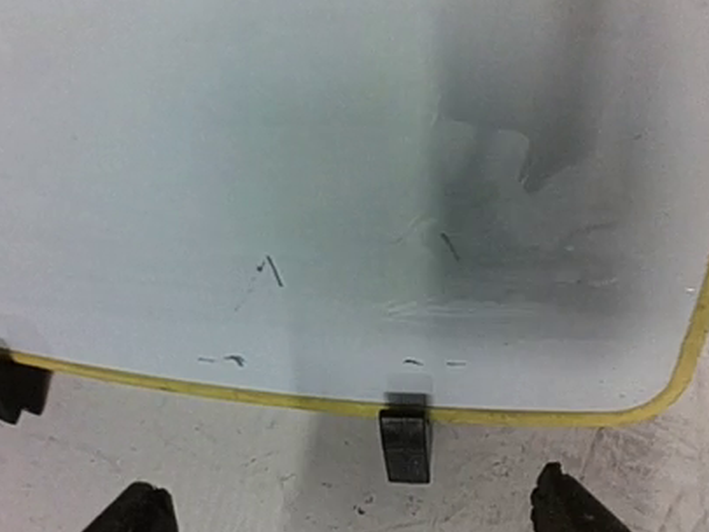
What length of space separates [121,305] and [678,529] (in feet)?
0.637

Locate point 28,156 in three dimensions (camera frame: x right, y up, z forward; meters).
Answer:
(-0.087, 0.028, 0.143)

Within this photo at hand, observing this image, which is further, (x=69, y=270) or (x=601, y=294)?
(x=69, y=270)

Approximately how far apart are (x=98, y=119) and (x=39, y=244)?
50 millimetres

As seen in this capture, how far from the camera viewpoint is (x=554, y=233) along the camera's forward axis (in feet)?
0.430

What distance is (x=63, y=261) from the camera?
0.534ft

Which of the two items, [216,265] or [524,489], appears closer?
[216,265]

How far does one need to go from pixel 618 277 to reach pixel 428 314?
0.158 feet

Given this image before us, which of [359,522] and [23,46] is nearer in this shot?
[23,46]

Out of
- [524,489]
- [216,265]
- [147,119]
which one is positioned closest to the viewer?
[147,119]

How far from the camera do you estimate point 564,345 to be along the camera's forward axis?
14.9cm

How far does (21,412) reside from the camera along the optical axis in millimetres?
210

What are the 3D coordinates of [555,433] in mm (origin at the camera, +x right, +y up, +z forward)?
(68, -57, 192)

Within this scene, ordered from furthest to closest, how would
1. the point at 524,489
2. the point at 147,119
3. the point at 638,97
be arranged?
1. the point at 524,489
2. the point at 147,119
3. the point at 638,97

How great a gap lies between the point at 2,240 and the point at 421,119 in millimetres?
129

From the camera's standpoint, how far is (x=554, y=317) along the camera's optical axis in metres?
0.144

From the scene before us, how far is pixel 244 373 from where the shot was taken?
0.178m

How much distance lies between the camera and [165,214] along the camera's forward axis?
0.148m

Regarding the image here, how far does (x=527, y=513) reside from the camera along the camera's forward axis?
0.184m

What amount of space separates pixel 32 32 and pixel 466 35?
10.0cm

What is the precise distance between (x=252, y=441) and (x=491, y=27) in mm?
160

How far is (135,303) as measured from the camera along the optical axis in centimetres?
16.8

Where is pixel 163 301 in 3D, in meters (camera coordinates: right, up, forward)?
(-0.054, -0.011, 0.166)
